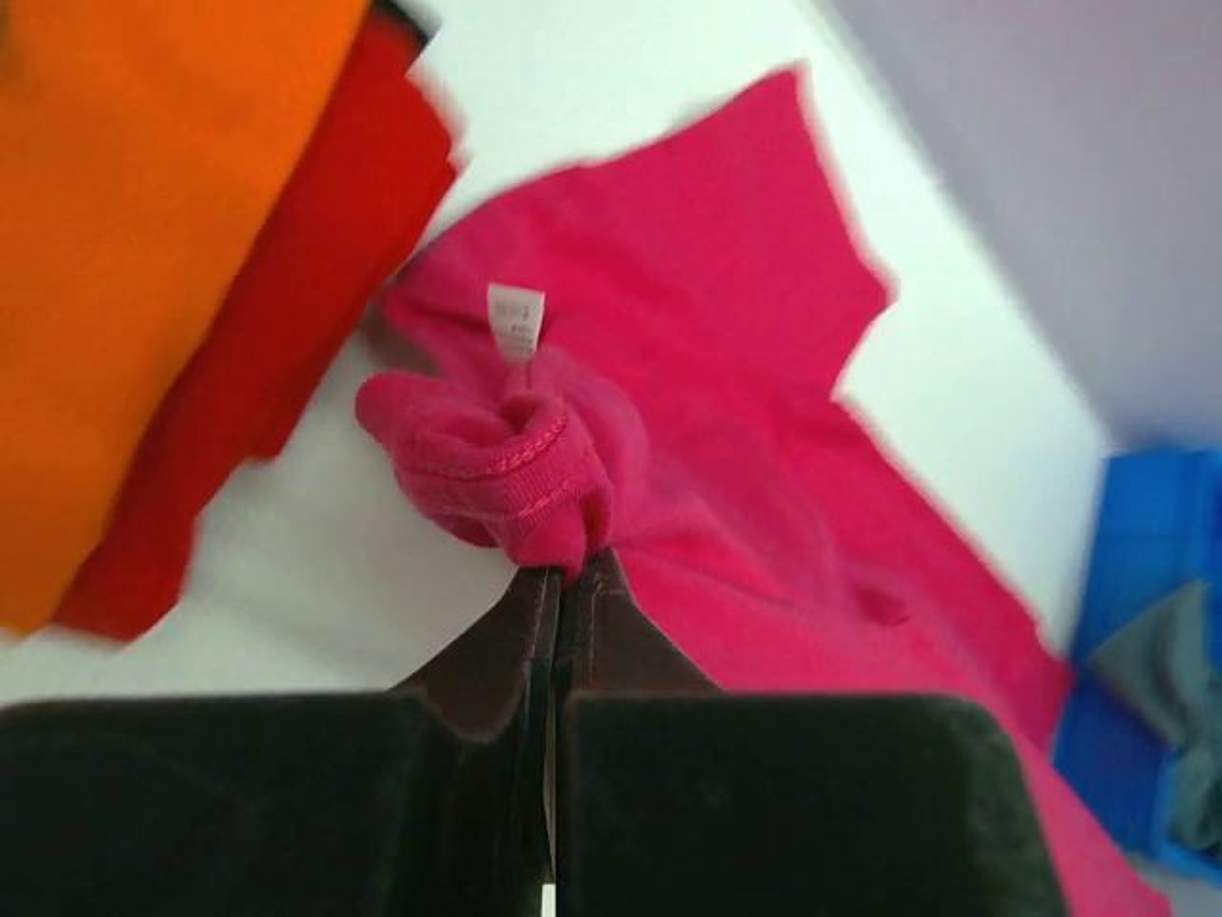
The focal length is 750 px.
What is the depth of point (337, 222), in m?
0.217
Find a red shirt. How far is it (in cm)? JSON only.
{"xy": [325, 325], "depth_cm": 22.2}
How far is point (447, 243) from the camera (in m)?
0.304
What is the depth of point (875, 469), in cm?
46.9
